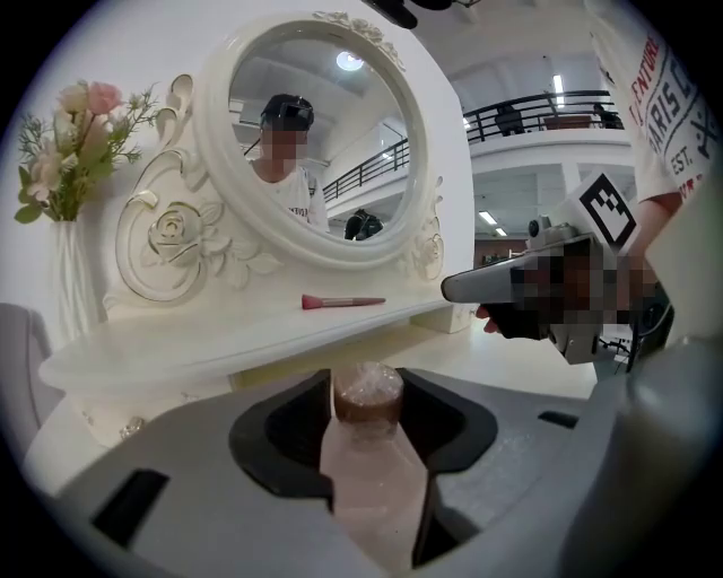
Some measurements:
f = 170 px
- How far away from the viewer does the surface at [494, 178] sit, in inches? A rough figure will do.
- 94 in, roughly.
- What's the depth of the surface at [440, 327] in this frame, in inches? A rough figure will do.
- Roughly 15 in.
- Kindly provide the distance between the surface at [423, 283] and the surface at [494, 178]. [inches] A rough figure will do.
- Just about 143 in.
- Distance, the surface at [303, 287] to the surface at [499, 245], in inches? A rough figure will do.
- Roughly 277 in.
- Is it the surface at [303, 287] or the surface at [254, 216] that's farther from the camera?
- The surface at [303, 287] is deeper.
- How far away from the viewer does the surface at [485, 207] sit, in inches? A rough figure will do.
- Looks like 159 in.
